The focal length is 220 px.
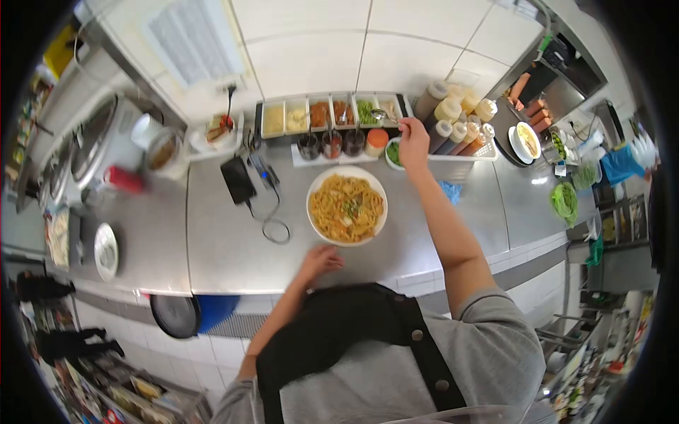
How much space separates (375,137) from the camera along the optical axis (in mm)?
615

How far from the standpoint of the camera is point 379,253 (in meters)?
0.819

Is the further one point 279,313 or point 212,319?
point 212,319

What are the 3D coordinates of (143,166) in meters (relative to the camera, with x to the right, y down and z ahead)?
(-0.723, -0.196, 0.563)

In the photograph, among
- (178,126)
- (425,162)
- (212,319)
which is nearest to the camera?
(425,162)

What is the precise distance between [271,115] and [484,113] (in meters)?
0.718

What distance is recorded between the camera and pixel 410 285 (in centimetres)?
144.7

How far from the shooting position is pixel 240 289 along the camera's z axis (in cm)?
62.3

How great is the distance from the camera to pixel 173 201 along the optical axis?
2.034ft

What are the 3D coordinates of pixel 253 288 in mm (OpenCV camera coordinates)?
(-259, 224, 634)

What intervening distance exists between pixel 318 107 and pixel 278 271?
0.534 m

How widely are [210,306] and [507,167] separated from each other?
1614 mm

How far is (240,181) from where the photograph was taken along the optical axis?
66.0cm

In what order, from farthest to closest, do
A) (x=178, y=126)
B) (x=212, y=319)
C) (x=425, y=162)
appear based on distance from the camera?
(x=212, y=319) → (x=178, y=126) → (x=425, y=162)

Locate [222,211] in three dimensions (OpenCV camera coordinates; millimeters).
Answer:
(-356, -20, 625)

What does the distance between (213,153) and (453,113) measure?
0.756m

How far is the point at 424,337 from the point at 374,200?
46.2 cm

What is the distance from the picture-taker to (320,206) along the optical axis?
23.96 inches

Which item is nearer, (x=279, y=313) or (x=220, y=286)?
(x=279, y=313)

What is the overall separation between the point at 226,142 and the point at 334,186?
0.376 m

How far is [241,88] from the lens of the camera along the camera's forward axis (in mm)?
515

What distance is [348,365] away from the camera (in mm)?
204
